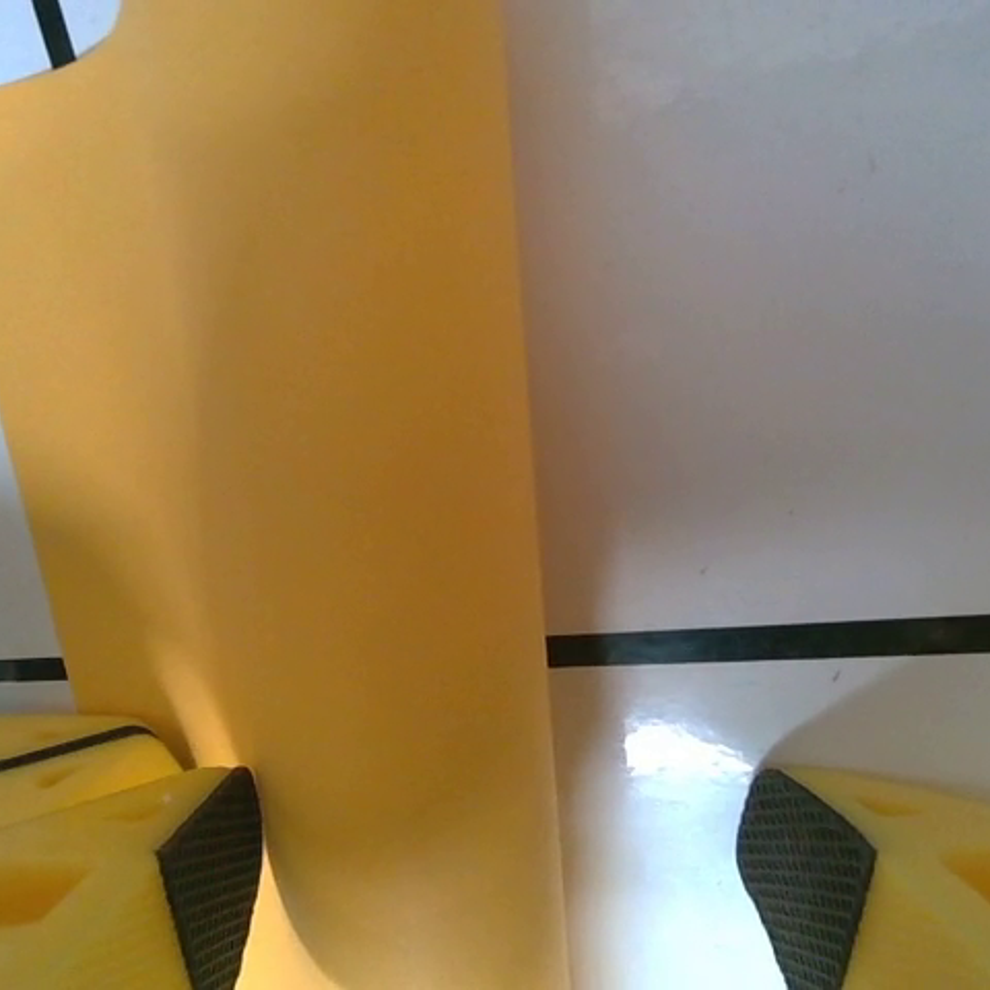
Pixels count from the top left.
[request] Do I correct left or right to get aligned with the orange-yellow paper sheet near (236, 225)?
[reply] Left
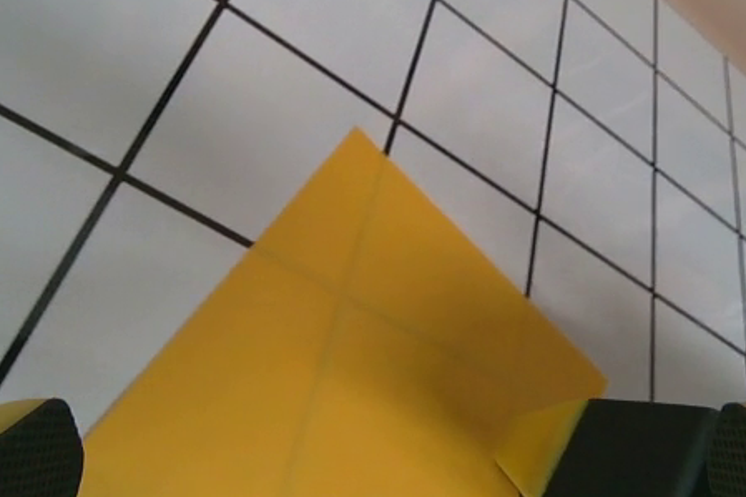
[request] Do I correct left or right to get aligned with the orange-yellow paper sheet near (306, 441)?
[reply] Left
